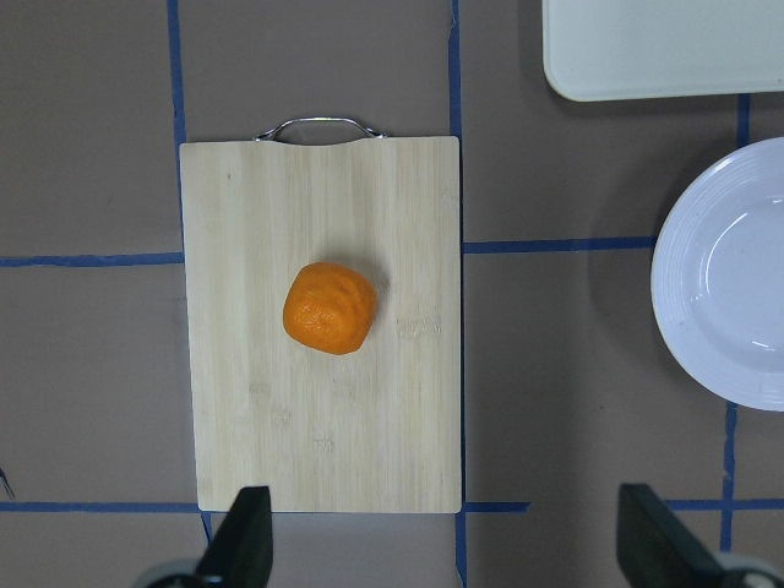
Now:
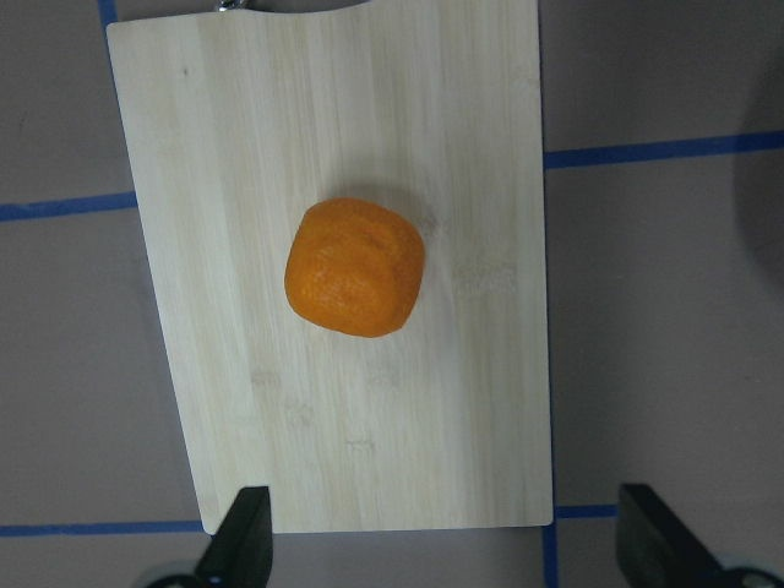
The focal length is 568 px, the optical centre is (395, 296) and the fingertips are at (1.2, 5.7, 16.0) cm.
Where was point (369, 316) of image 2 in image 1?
[336, 336]
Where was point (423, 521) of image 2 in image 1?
[365, 505]
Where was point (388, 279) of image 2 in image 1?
[350, 313]
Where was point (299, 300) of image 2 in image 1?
[291, 324]
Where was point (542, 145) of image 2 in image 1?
[460, 237]
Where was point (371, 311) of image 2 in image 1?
[338, 333]
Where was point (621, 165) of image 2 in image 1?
[514, 254]
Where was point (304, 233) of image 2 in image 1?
[298, 281]
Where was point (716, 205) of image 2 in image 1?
[576, 284]
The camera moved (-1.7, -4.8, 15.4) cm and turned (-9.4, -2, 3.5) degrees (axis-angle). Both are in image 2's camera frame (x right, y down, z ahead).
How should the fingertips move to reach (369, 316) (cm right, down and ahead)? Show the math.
In image 1: (336, 336)
Lens distortion: small
Corrected for the turn = (336, 336) rotated by (9.4, 2, -3.5) degrees = (356, 246)
Parallax in y = 246 − 316 = -70 px
Pixels from centre = 246 − 296 = -50 px
Depth = (focal length × move down − pixels from centre × move ahead) / parallax = (568 × (-4.8) − (-50) × 15.4) / (-70) = (-2726.4 − (-770)) / (-70) = -1956.4 / (-70) = 27.9 cm
Right of the camera = (x − centre x) × depth / focal length = (369 − 395) × 27.9 / 568 = -1.3 cm
Down from the camera = (y − centre y) × depth / focal length = (316 − 296) × 27.9 / 568 = 1.0 cm
From the fingertips = (right, down, depth) − fingertips = (-1.3, 1.0, 27.9) − (1.2, 5.7, 16.0) = (-2.5, -4.7, 11.9) cm
Between the fingers? no
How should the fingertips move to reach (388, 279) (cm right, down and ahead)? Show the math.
In image 1: (350, 313)
Lens distortion: small
Corrected for the turn = (350, 313) rotated by (9.4, 2, -3.5) degrees = (368, 222)
Parallax in y = 222 − 279 = -57 px
Pixels from centre = 222 − 296 = -74 px
Depth = (focal length × move down − pixels from centre × move ahead) / parallax = (568 × (-4.8) − (-74) × 15.4) / (-57) = (-2726.4 − (-1139.6)) / (-57) = -1586.8 / (-57) = 27.8 cm
Right of the camera = (x − centre x) × depth / focal length = (388 − 395) × 27.8 / 568 = -0.3 cm
Down from the camera = (y − centre y) × depth / focal length = (279 − 296) × 27.8 / 568 = -0.8 cm
From the fingertips = (right, down, depth) − fingertips = (-0.3, -0.8, 27.8) − (1.2, 5.7, 16.0) = (-1.5, -6.5, 11.8) cm
Between the fingers? no
